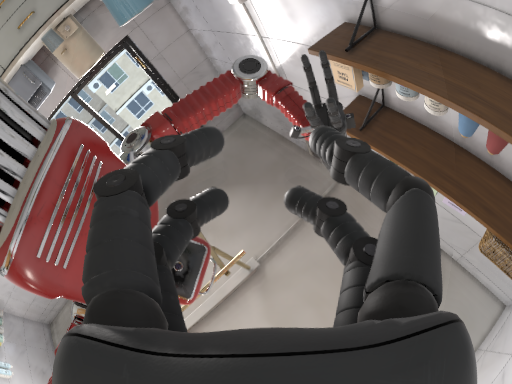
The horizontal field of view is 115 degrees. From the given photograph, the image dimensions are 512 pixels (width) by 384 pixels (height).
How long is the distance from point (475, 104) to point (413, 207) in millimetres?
512

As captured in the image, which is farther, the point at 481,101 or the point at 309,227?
the point at 309,227

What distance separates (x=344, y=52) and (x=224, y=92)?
13.02 inches

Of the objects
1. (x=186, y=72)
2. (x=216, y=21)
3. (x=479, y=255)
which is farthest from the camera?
(x=186, y=72)

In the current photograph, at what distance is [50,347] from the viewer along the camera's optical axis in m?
1.990

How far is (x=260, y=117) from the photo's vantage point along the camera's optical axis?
2.177 meters

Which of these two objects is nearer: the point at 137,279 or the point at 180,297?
the point at 137,279

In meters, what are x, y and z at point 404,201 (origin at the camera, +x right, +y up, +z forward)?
(0.045, -0.003, 0.068)

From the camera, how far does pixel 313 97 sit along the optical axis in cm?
48.9

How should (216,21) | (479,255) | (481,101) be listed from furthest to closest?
(216,21), (479,255), (481,101)

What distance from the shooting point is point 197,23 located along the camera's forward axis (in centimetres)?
147.2

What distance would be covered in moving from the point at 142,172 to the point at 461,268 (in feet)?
5.367

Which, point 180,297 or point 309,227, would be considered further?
point 309,227

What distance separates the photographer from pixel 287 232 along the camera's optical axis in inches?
64.96

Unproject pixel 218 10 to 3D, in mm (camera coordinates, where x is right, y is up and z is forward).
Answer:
(-205, 991, 1138)

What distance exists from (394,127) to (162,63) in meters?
1.712

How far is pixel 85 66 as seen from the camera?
1.112 meters

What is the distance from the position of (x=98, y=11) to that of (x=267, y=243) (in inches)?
79.00

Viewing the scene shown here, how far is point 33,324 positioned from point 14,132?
3.465 meters

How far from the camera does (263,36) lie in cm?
107.3

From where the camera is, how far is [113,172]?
0.270 feet

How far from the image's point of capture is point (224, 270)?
3.626 ft

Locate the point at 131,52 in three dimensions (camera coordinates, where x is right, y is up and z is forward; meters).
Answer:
(-0.926, 1.038, 1.544)
